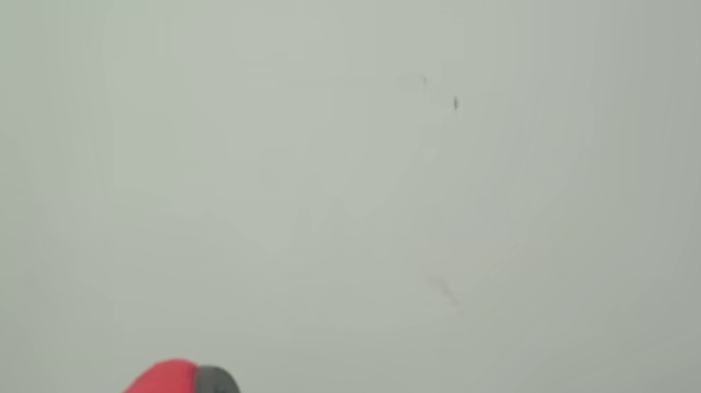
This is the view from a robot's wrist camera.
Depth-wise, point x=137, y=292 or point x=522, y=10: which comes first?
point x=522, y=10
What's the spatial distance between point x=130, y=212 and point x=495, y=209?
0.331m
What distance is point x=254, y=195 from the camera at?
0.620m
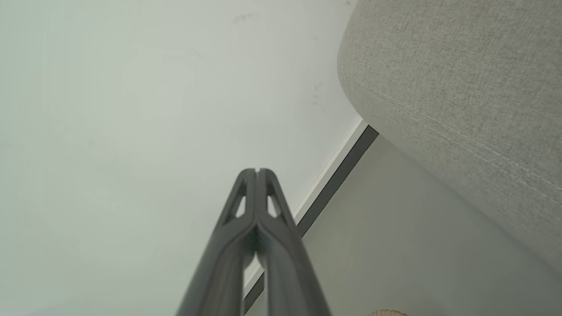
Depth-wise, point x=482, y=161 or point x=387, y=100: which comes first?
point x=482, y=161
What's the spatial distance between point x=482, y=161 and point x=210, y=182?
0.616m
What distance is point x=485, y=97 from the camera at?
0.199m
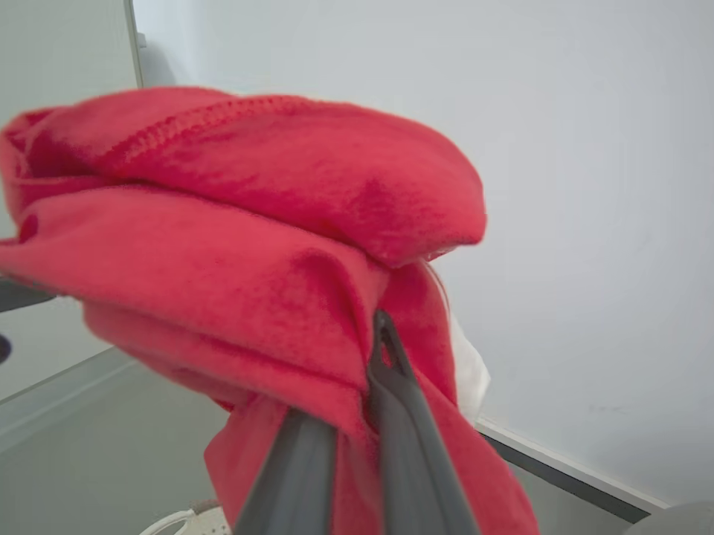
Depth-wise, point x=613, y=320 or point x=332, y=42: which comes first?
point x=613, y=320
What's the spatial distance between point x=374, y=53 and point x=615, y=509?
0.879m
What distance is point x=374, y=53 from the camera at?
0.617m
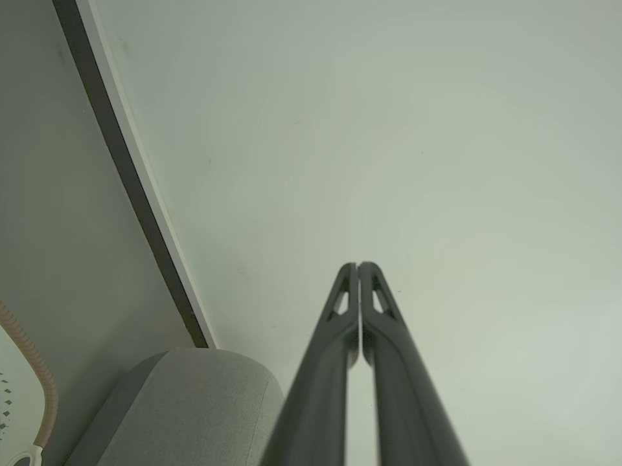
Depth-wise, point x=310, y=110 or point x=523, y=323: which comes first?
point x=310, y=110
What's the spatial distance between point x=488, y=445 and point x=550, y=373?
0.497m
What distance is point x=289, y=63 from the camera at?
0.549m
